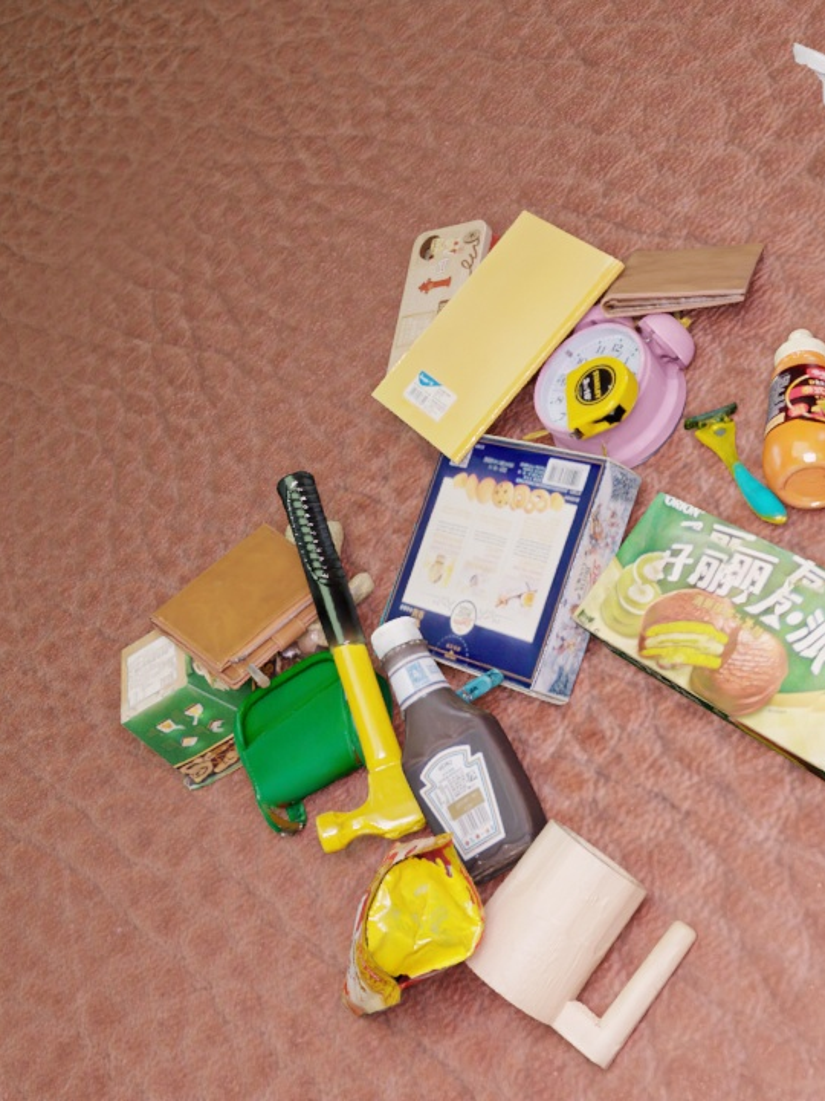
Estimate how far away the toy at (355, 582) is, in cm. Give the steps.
Edge pixels: (328, 522), (326, 648)
Actual size across the view: about 11.0 cm
Apparent size = sqrt((328 - 326)^2 + (648 - 522)^2) = 126 px
Focal length: about 1400 px
Distance = focal length * actual size / apparent size = 1400 * 11.0 / 126 = 122.2 cm
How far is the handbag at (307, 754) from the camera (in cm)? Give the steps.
Edge pixels: (253, 691), (302, 828)
Actual size across the view: about 11.7 cm
Apparent size = sqrt((302 - 253)^2 + (828 - 691)^2) = 145 px
Distance = focal length * actual size / apparent size = 1400 * 11.7 / 145 = 113.0 cm
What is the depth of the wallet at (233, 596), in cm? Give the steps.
Edge pixels: (175, 643), (295, 547)
Actual size across the view: about 12.7 cm
Apparent size = sqrt((295 - 175)^2 + (643 - 547)^2) = 154 px
Distance = focal length * actual size / apparent size = 1400 * 12.7 / 154 = 115.5 cm
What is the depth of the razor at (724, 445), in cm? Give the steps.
Edge pixels: (719, 407), (775, 525)
Actual size across the view: about 9.5 cm
Apparent size = sqrt((775 - 719)^2 + (525 - 407)^2) = 131 px
Distance = focal length * actual size / apparent size = 1400 * 9.5 / 131 = 101.5 cm
